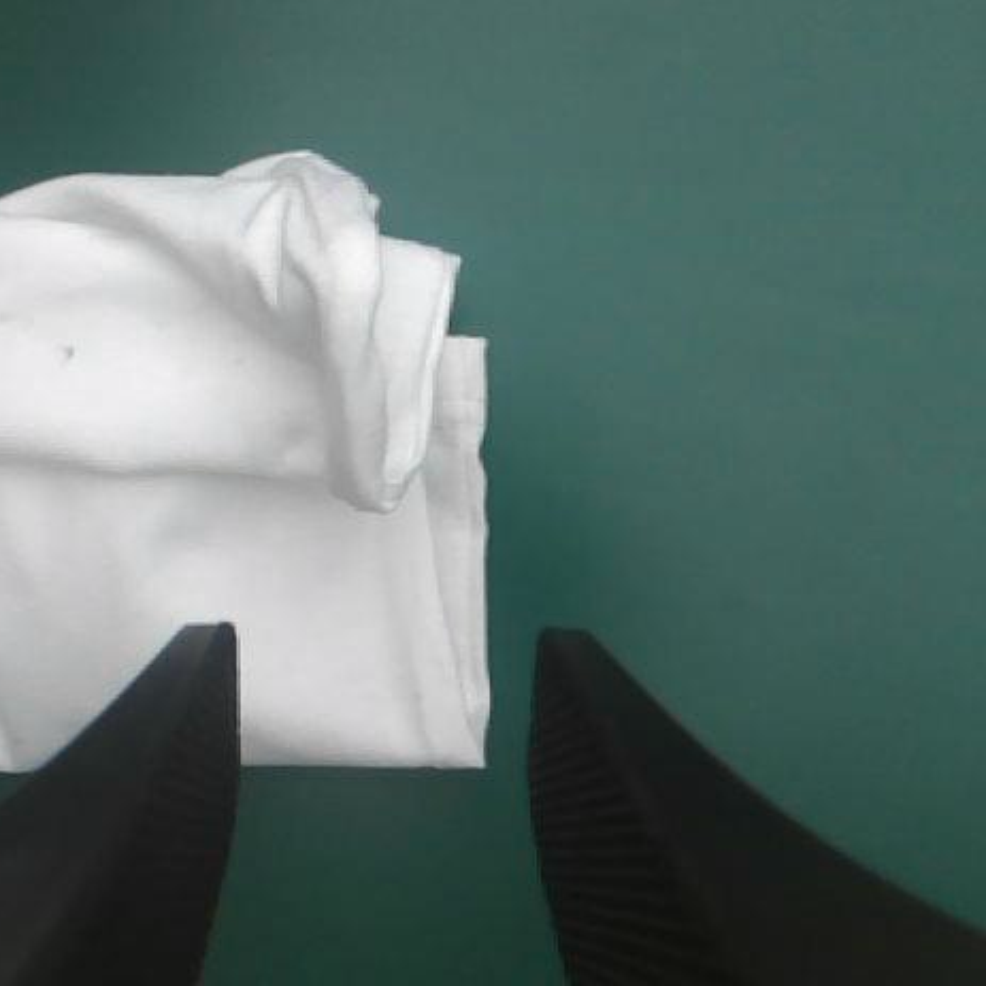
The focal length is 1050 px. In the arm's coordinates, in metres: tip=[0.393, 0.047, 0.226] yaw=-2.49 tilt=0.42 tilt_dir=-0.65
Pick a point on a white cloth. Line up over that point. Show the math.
White cloth: pixel (69, 420)
Spot straight below the gripper: (439, 579)
Gap right in the image: about -0.078 m
Gap up in the image: about 0.035 m
Image right, in the arm's axes = (cos(yaw), sin(yaw)) = (cos(-2.49), sin(-2.49)) = (-0.795, -0.606)
Image up, in the arm's axes = (-sin(yaw), cos(yaw)) = (0.606, -0.795)
Move = gap right * image right + gap up * image up = -0.078 * (-0.795, -0.606) + 0.035 * (0.606, -0.795) = (0.083, 0.019) m
Target = tip + move = (0.393, 0.047) + (0.083, 0.019) = (0.476, 0.066) m
Length of the move = sqrt(0.083^2 + 0.019^2) = 0.085 m
Lined up already (within 0.02 m)? 0.085 >= 0.02, so no
